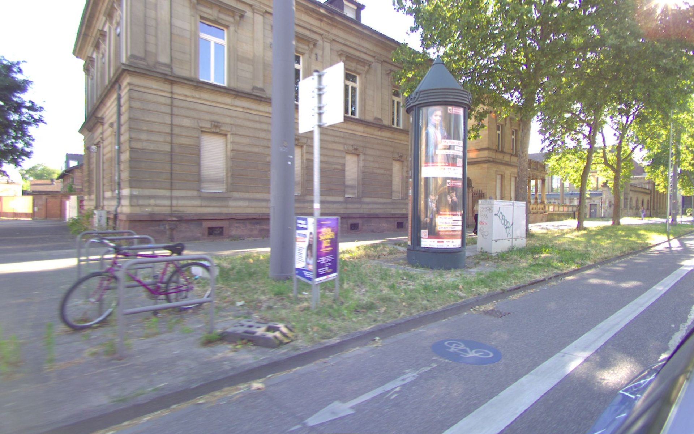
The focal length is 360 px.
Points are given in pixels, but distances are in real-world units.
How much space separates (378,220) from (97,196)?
13506 mm

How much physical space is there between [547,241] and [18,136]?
25100 millimetres

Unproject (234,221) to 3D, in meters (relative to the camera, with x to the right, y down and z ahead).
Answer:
(-4.06, 0.31, 13.54)

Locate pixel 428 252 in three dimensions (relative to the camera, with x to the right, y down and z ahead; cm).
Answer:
(213, 95, 892)

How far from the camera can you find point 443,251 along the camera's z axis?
8.81 metres

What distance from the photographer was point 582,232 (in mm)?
19736

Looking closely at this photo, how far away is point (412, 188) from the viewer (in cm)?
938

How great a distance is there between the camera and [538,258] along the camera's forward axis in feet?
33.3

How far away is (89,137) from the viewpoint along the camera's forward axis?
18639 mm

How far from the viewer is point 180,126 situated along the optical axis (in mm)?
12265

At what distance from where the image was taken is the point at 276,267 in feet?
21.3

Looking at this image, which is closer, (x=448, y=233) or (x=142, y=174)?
(x=448, y=233)

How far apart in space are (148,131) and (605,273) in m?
13.7

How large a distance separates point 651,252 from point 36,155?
2662 centimetres

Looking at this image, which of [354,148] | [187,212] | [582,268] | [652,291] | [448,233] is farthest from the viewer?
[354,148]

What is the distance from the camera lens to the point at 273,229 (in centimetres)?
652

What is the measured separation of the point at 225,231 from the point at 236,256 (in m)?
5.48

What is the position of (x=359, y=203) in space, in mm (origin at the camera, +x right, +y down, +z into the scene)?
(870, -428, 17857)

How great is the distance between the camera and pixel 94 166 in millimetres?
16745

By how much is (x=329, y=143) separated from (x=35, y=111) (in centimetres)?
1443

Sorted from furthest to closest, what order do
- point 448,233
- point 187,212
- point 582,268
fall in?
1. point 187,212
2. point 582,268
3. point 448,233

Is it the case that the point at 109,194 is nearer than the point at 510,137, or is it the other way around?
the point at 109,194

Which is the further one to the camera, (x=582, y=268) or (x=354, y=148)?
(x=354, y=148)
